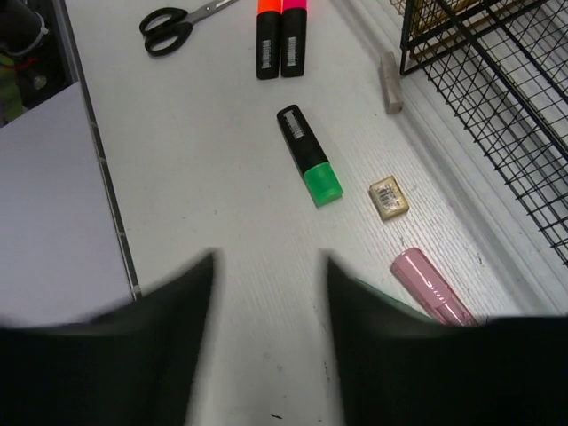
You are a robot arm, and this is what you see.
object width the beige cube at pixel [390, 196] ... 2.5 centimeters
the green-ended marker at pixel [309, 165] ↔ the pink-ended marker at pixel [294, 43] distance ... 13.7 centimeters
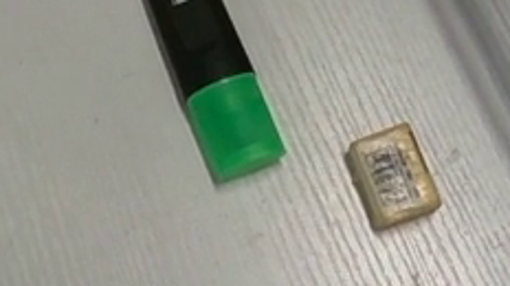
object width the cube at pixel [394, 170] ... 2.5 centimeters
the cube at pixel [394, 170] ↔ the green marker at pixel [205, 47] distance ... 8.1 centimeters
